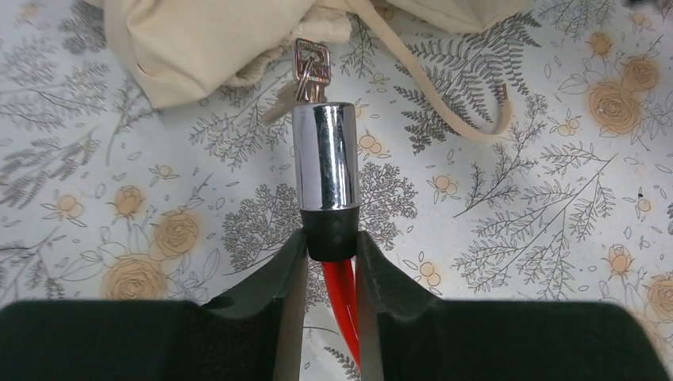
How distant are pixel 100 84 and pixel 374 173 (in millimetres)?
203

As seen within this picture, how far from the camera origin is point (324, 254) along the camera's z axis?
0.430 feet

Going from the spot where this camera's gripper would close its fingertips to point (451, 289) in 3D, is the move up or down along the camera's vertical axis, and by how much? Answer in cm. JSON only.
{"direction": "down", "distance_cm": 4.4}

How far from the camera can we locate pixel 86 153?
227mm

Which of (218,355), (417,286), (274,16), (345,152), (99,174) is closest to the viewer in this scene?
(218,355)

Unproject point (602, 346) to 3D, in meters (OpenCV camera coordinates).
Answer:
(0.025, 0.014, 0.032)

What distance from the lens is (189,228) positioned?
221 mm

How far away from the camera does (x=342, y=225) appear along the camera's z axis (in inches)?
5.06

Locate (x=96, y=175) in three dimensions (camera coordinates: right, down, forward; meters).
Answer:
(-0.161, -0.012, 0.225)

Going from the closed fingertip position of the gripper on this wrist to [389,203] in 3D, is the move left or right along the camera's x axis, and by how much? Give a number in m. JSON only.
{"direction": "right", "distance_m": 0.037}

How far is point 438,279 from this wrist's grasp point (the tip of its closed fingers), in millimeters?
108

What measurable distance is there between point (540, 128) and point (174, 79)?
251 mm

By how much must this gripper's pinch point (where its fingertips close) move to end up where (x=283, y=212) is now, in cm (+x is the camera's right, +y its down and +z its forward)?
(-3.4, -0.7, 7.8)

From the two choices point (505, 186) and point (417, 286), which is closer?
point (417, 286)

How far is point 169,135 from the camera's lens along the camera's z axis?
23.4cm

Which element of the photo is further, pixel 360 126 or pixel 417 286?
pixel 360 126

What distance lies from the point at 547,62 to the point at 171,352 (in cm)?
31.8

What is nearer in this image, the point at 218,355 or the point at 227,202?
the point at 218,355

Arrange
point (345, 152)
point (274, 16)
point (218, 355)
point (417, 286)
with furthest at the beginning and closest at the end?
1. point (274, 16)
2. point (345, 152)
3. point (417, 286)
4. point (218, 355)

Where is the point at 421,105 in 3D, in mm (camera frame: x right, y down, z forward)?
(61, -65, 251)

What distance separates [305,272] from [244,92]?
163 mm

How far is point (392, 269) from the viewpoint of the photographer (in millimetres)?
100

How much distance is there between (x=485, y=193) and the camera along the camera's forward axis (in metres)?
0.239

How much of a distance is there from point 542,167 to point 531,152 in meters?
0.013

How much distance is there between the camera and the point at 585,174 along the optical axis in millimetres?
247

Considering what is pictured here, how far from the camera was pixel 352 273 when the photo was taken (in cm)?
14.0

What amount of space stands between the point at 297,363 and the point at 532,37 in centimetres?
29.5
